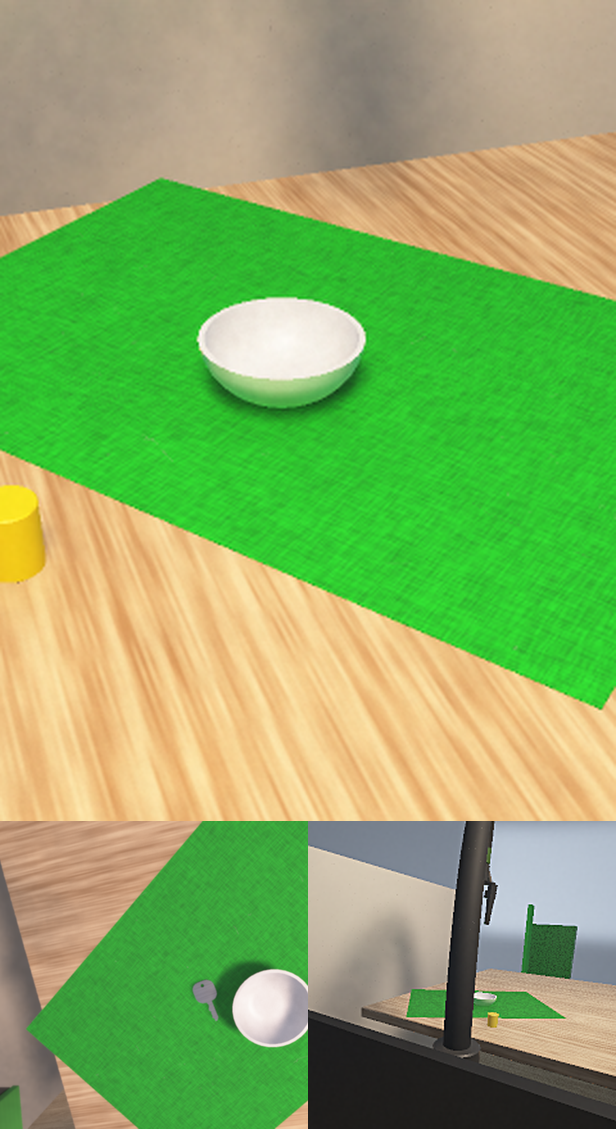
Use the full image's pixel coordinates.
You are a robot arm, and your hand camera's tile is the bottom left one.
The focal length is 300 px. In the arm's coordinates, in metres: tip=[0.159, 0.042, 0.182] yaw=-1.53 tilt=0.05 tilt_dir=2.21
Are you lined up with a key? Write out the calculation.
Key: at (206, 995)
Spot straight below the gripper: (200, 976)
Gap right in the image: about 0.006 m
Gap up in the image: about -0.021 m
Image right, in the arm's axes = (cos(yaw), sin(yaw)) = (cos(-1.53), sin(-1.53)) = (0.041, -0.999)
Image up, in the arm's axes = (-sin(yaw), cos(yaw)) = (0.999, 0.041)
Move = gap right * image right + gap up * image up = 0.006 * (0.041, -0.999) + (-0.021) * (0.999, 0.041) = (-0.021, -0.007) m
Target = tip + move = (0.159, 0.042) + (-0.021, -0.007) = (0.138, 0.035) m
Length of the move = sqrt((-0.021)^2 + (-0.007)^2) = 0.022 m
Lined up (within 0.02 m)? 0.022 >= 0.02, so no
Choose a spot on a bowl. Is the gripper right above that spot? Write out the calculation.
Bowl: at (273, 1008)
Spot straight below the gripper: (200, 976)
Gap right in the image: about 0.082 m
Gap up in the image: about -0.035 m
Image right, in the arm's axes = (cos(yaw), sin(yaw)) = (cos(-1.53), sin(-1.53)) = (0.041, -0.999)
Image up, in the arm's axes = (-sin(yaw), cos(yaw)) = (0.999, 0.041)
Move = gap right * image right + gap up * image up = 0.082 * (0.041, -0.999) + (-0.035) * (0.999, 0.041) = (-0.032, -0.083) m
Target = tip + move = (0.159, 0.042) + (-0.032, -0.083) = (0.127, -0.041) m
Length of the move = sqrt((-0.032)^2 + (-0.083)^2) = 0.089 m
Lined up (within 0.02 m)? 0.089 >= 0.02, so no
